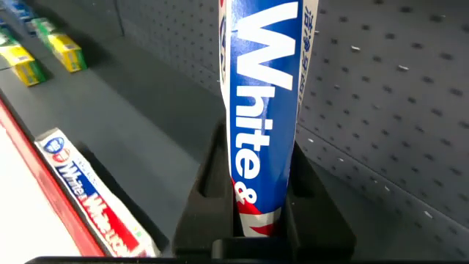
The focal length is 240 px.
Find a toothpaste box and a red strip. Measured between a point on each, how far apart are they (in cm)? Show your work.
Toothpaste box: pixel (62, 46), depth ≈ 45.0 cm
Red strip: pixel (89, 248), depth ≈ 27.7 cm
Offset in the image plane ≈ 33.6 cm
Depth offset = 45.0 - 27.7 = 17.3 cm
Distance = sqrt(offset in the image plane^2 + depth offset^2) = sqrt(33.6^2 + 17.3^2) = 37.8 cm
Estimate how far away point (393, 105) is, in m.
0.25
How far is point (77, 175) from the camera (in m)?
0.28
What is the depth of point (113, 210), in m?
0.26
